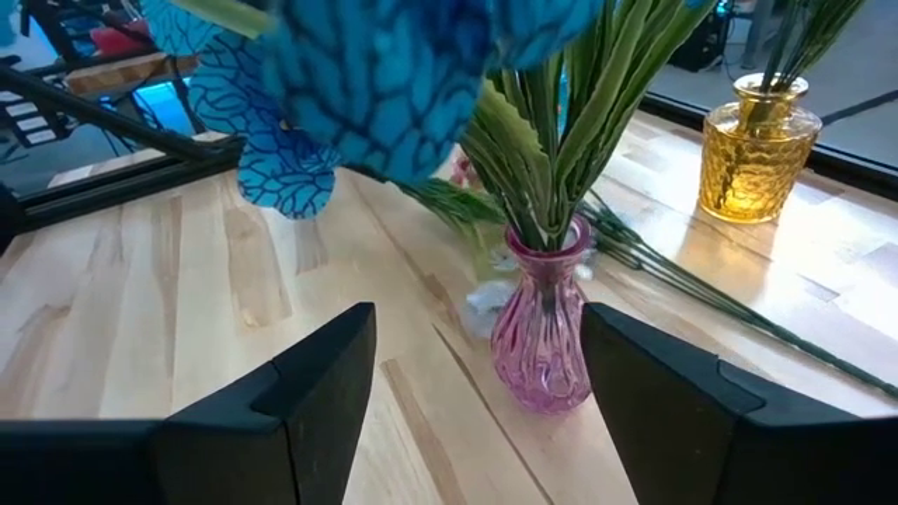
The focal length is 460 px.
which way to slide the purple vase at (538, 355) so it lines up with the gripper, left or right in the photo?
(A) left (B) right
A
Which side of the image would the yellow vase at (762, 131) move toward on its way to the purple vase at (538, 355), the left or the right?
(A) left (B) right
A
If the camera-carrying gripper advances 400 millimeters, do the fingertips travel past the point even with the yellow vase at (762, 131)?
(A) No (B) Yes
B
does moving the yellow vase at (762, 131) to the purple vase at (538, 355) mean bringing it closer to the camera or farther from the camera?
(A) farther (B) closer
B
